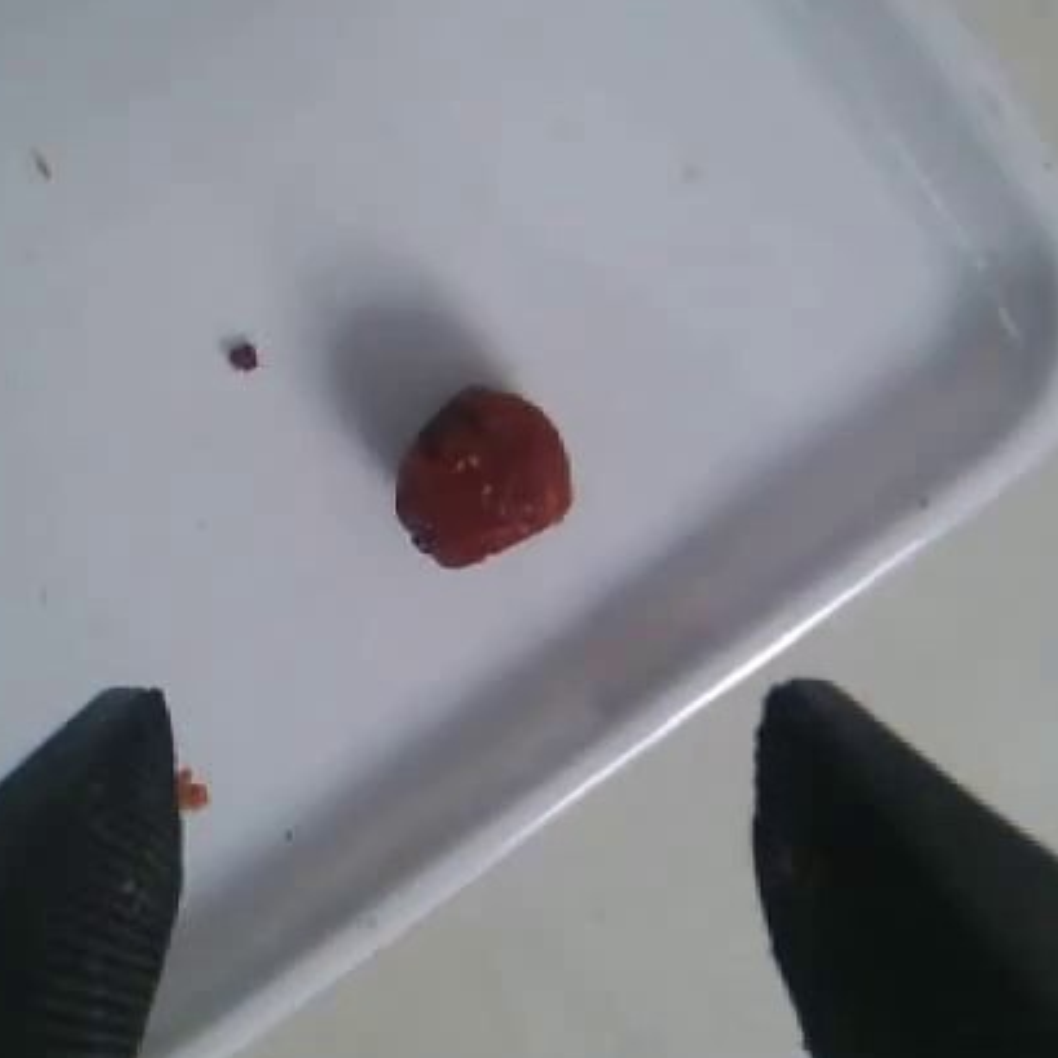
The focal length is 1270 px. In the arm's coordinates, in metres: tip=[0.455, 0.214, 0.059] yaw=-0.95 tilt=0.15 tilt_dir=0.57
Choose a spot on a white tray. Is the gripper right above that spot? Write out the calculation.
White tray: at (624, 135)
Going straight down, the gripper lands at: (457, 573)
Gap right in the picture ≈ 0.023 m
Gap up in the picture ≈ 0.062 m
Picture right, in the arm's axes = (cos(yaw), sin(yaw)) = (cos(-0.95), sin(-0.95)) = (0.582, -0.813)
Picture up, in the arm's axes = (-sin(yaw), cos(yaw)) = (0.813, 0.582)
Move = gap right · picture right + gap up · picture up = 0.023 · (0.582, -0.813) + 0.062 · (0.813, 0.582) = (0.064, 0.017) m
New position = tip + move = (0.455, 0.214) + (0.064, 0.017) = (0.519, 0.231) m
Length of the move = √(0.064² + 0.017²) = 0.066 m
Lined up (within 0.02 m)? 0.066 ≥ 0.02, so no
